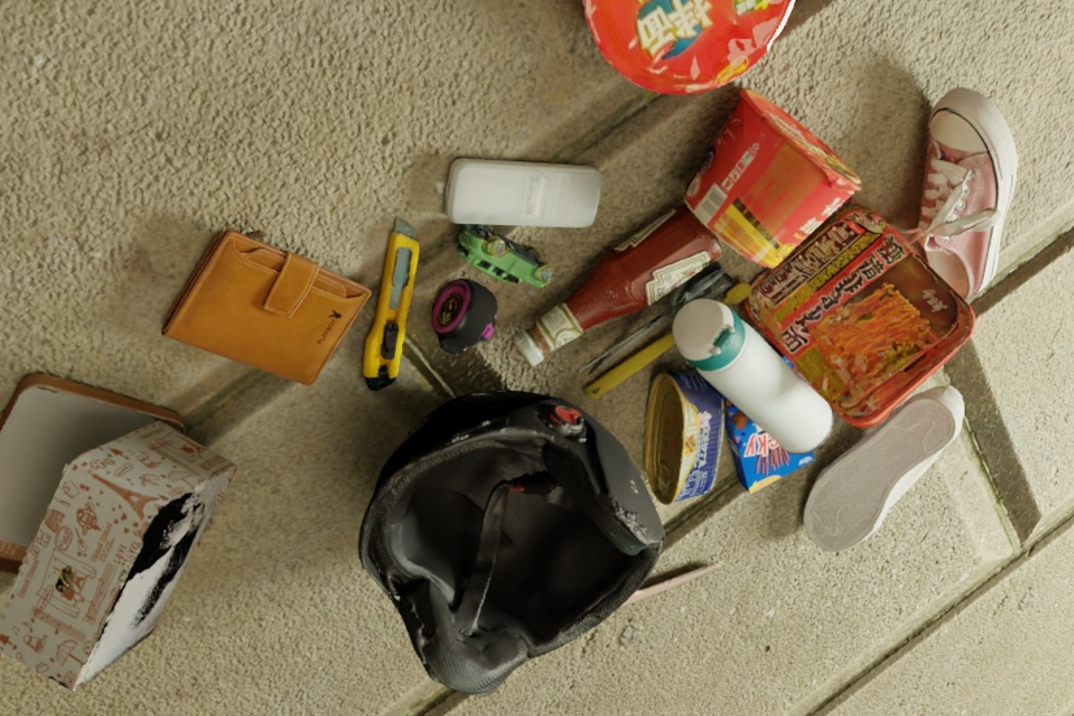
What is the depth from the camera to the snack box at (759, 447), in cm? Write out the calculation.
Edge pixels: (724, 409), (814, 461)
True size across the line of sight: about 11.0 cm
Size in the image = sqrt((814 - 724)^2 + (461 - 409)^2) = 104 px
Focal length: about 1190 px
Distance = focal length * true size / size in the image = 1190 * 11.0 / 104 = 125.9 cm
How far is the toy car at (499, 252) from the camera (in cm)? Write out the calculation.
Edge pixels: (457, 235), (551, 280)
True size across the line of sight: about 8.9 cm
Size in the image = sqrt((551 - 457)^2 + (280 - 235)^2) = 104 px
Distance = focal length * true size / size in the image = 1190 * 8.9 / 104 = 101.8 cm
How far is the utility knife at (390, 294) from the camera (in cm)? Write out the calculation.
Edge pixels: (406, 222), (376, 390)
True size across the line of sight: about 14.5 cm
Size in the image = sqrt((406 - 376)^2 + (390 - 222)^2) = 171 px
Distance = focal length * true size / size in the image = 1190 * 14.5 / 171 = 100.9 cm
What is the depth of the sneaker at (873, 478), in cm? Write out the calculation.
Edge pixels: (958, 390), (810, 538)
True size across the line of sight: about 23.6 cm
Size in the image = sqrt((958 - 810)^2 + (538 - 390)^2) = 209 px
Distance = focal length * true size / size in the image = 1190 * 23.6 / 209 = 134.4 cm
